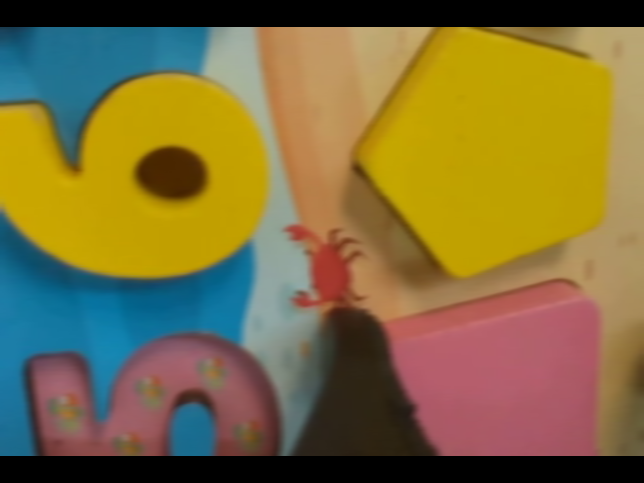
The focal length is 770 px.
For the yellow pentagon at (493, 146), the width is 3.5 cm.
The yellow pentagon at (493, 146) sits 10.7 cm from the camera.
